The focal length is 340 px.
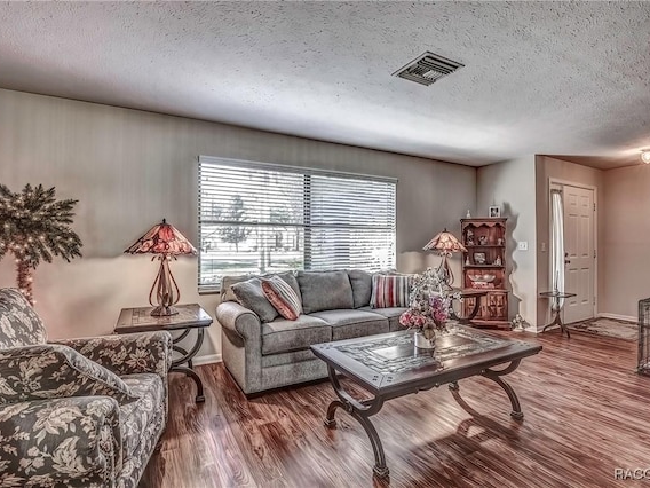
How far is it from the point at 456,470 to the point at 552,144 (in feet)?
13.2

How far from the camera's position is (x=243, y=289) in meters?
2.95

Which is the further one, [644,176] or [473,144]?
[644,176]

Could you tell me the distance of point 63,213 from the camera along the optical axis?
8.87 feet

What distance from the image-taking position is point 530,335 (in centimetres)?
450

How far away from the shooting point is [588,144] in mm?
4141

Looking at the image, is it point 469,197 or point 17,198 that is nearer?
point 17,198

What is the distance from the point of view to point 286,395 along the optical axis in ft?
8.96

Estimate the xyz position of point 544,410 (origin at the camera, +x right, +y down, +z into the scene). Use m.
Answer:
(1.57, 1.19, 2.41)

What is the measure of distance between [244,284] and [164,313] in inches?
26.0

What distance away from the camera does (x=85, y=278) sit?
120 inches

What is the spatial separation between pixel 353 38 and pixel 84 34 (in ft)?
5.20

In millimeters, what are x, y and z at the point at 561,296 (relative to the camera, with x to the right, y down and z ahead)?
(3090, 680, 4391)

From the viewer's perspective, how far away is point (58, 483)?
1134 mm

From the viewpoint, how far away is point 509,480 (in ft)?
5.59

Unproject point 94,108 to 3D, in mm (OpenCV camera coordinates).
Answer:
(-2036, -1199, 3074)

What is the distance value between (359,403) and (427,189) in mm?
3711

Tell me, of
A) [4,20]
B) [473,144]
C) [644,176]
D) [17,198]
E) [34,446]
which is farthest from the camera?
[644,176]

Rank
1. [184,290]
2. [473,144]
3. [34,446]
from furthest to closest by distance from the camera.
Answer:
[473,144] → [184,290] → [34,446]

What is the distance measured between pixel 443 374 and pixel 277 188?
107 inches

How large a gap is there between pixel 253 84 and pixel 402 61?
113 cm

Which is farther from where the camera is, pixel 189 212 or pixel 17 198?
pixel 189 212

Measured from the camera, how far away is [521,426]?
7.21 ft
